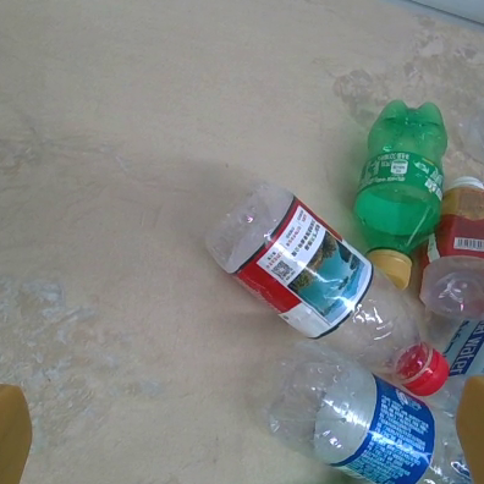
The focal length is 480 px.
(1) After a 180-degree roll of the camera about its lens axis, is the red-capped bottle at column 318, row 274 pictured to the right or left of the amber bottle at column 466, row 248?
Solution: Right
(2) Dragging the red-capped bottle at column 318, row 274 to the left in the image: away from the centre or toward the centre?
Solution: Toward the centre
